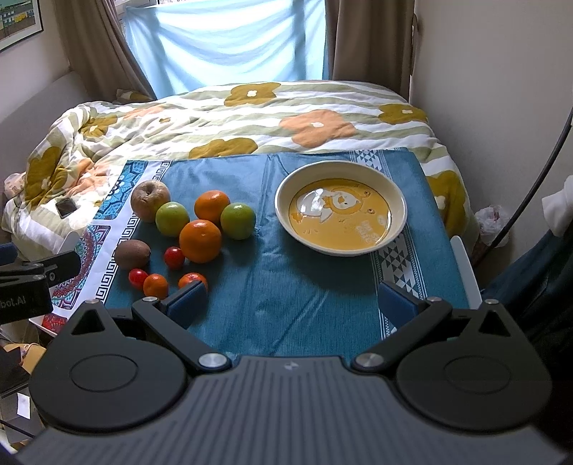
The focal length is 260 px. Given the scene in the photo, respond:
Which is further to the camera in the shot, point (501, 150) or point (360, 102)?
point (360, 102)

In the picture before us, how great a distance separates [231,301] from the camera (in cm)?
32.9

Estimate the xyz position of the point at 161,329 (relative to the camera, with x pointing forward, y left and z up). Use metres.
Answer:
(0.069, 0.039, -0.033)

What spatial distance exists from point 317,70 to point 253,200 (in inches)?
58.43

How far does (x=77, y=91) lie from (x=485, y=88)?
2.236 m

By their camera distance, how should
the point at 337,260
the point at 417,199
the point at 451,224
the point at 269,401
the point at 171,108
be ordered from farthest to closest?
1. the point at 171,108
2. the point at 451,224
3. the point at 417,199
4. the point at 337,260
5. the point at 269,401

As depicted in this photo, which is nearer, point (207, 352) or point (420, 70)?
point (207, 352)

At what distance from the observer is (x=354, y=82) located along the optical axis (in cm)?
132.5

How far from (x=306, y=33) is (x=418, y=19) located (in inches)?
27.65

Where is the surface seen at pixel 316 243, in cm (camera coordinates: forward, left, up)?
(37.9, -3.8, -3.4)

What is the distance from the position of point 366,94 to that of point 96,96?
1804 millimetres

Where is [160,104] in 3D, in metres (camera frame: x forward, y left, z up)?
(1.232, 0.700, 0.627)

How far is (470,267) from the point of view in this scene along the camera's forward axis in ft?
0.965

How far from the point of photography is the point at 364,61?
1.348 metres

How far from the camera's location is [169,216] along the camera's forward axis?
38.1 cm

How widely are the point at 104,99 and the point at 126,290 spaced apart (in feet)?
6.075

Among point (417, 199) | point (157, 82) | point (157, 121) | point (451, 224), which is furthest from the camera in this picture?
point (157, 82)

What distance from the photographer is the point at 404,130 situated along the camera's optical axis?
93.0 cm

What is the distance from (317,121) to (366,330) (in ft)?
2.931

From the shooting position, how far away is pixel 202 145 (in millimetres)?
969

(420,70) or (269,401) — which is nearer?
(269,401)

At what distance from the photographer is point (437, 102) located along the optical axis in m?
1.105

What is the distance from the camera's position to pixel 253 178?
499 millimetres
